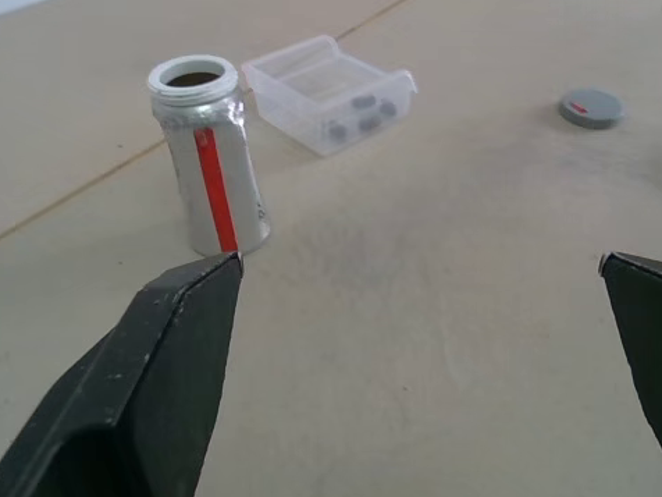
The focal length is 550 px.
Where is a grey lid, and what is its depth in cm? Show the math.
Location: (591, 109)
Edge pixels: (559, 109), (623, 109)
Size in the image = 623 - 559 = 64 px
Real size ≈ 5.3 cm
Distance from the camera = focal length * real size / size in the image = 550 * 5.3 / 64 = 45.5 cm
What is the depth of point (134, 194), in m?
0.358
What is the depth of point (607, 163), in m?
0.383
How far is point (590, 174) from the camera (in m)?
0.374
